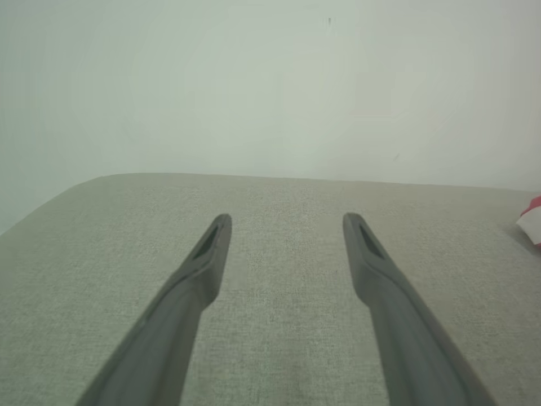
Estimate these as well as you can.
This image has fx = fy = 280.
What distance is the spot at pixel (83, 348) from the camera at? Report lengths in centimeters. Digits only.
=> 19.4
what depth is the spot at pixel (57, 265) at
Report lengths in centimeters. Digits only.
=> 27.0
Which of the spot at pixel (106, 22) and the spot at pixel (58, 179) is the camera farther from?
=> spot at pixel (58, 179)
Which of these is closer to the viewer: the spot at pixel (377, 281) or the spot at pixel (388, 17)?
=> spot at pixel (377, 281)
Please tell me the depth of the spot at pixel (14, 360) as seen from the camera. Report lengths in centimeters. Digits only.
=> 18.6
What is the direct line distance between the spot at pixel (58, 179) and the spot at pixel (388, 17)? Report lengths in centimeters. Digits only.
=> 77.8
